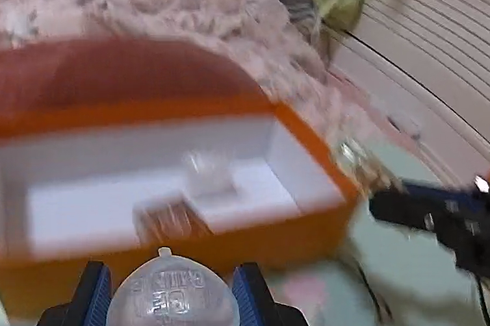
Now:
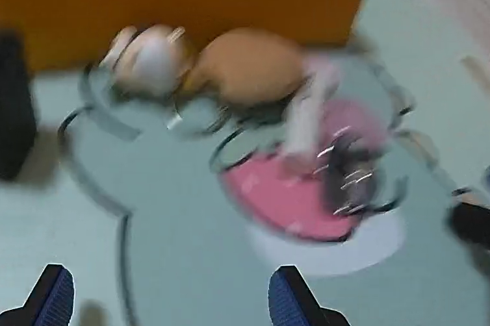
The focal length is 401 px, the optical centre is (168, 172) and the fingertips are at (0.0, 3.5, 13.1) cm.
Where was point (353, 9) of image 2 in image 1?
[337, 231]
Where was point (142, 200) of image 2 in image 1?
out of view
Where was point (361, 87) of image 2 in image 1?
[343, 309]
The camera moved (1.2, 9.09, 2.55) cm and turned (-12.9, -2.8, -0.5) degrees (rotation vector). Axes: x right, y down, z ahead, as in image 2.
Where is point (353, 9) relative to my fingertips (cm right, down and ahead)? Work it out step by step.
Same point in image 1: (337, 231)
Lens distortion: too large to triangulate
Estimated depth ≈ 23.1 cm
Right of the camera ≈ 12.3 cm
Down from the camera ≈ -10.9 cm
From the fingertips = (right, down, depth) − fingertips = (12.3, -10.9, 23.1) − (0.0, 3.5, 13.1) = (12.3, -14.4, 10.0) cm
If I closed now, would that point be between the fingertips? no
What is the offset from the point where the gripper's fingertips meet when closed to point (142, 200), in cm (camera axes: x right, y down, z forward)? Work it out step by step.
Same point in image 1: out of view, so can't triangulate
Estimated depth ≈ 16.6 cm
Right of the camera = (x − centre x) × depth / focal length = (142 − 168) × 16.6 / 401 = -1.1 cm
Down from the camera = (y − centre y) × depth / focal length = (200 − 172) × 16.6 / 401 = 1.2 cm
From the fingertips = (right, down, depth) − fingertips = (-1.1, 1.2, 16.6) − (0.0, 3.5, 13.1) = (-1.1, -2.3, 3.5) cm
If I closed now, would that point be between the fingertips? no
